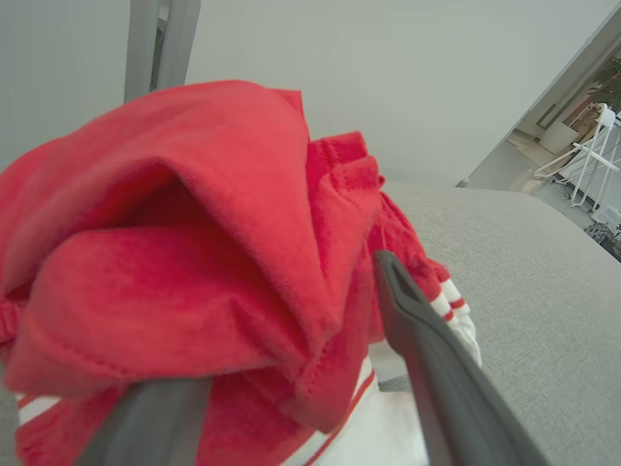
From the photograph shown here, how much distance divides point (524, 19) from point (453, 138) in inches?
11.34

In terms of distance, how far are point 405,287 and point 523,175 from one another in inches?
142.60

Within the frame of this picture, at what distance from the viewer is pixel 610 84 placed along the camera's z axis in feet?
11.322

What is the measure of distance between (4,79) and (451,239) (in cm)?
59.6

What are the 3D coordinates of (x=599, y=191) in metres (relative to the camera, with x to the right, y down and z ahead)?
(2.667, -0.378, 2.931)

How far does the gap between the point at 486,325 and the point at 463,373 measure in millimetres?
273

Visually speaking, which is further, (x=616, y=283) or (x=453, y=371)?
(x=616, y=283)

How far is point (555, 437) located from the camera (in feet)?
0.776

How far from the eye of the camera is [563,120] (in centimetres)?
390.8

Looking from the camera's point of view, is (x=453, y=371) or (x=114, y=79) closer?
(x=453, y=371)

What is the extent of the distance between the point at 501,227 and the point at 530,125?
4544 mm

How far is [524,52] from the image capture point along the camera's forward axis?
73.8 centimetres

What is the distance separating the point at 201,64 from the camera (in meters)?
0.463

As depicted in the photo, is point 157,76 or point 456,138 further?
point 456,138

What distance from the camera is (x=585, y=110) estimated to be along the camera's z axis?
3.654 m

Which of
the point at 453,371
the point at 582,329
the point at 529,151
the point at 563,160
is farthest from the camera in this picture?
the point at 529,151

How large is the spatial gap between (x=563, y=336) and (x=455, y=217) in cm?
19.2

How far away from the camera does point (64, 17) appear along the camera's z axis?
1.156 feet

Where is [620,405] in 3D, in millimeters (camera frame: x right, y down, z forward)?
(297, 166, 299)

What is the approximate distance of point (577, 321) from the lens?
38.6 centimetres

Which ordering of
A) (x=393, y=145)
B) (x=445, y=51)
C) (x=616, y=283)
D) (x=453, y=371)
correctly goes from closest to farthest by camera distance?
(x=453, y=371) → (x=616, y=283) → (x=445, y=51) → (x=393, y=145)

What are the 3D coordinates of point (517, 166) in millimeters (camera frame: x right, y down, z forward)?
(2067, -662, 3216)

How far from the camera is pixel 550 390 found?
27.2cm
